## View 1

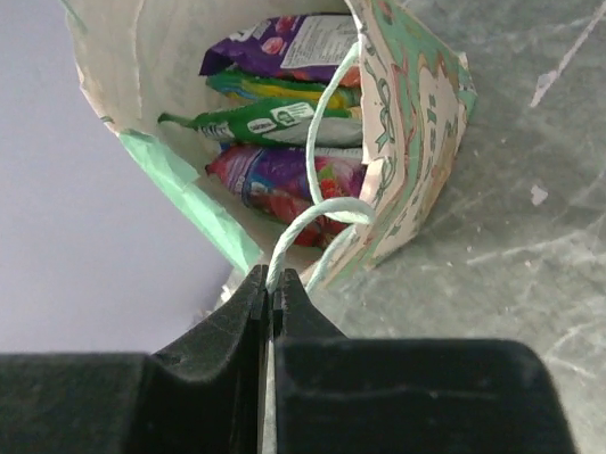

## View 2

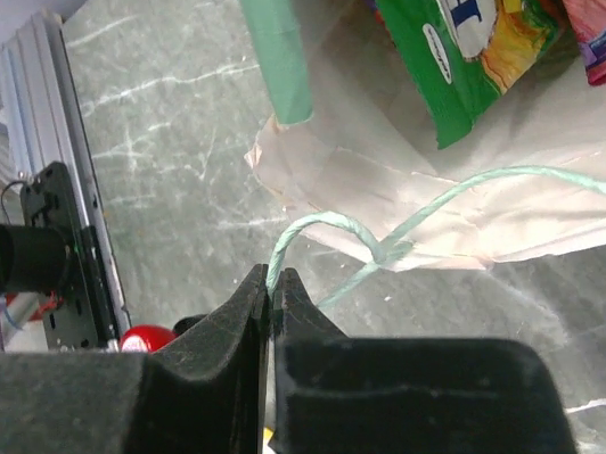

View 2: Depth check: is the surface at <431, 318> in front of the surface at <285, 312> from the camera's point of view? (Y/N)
N
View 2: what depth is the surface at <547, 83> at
From where the picture was taken, the surface at <547, 83> is about 10.0 inches away.
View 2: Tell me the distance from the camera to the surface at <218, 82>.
The photo places the surface at <218, 82> at a depth of 14.9 inches.
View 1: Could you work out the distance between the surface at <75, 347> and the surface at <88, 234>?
The estimated distance from the surface at <88, 234> to the surface at <75, 347> is 8.7 inches.
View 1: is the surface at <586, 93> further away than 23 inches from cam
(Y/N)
N
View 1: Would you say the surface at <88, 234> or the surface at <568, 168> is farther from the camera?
Checking the surface at <88, 234> against the surface at <568, 168>, the farther from the camera turns out to be the surface at <88, 234>.
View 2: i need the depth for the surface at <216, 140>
Seen from the camera, the surface at <216, 140> lies at a depth of 14.7 inches.
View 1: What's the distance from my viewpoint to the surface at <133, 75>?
From where the picture was taken, the surface at <133, 75> is about 10.7 inches away.
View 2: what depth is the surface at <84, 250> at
From where the picture was taken, the surface at <84, 250> is about 16.5 inches away.
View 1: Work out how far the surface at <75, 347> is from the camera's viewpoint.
The depth at the surface at <75, 347> is 27.6 inches.
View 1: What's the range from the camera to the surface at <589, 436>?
The camera sees the surface at <589, 436> at a depth of 9.9 inches.
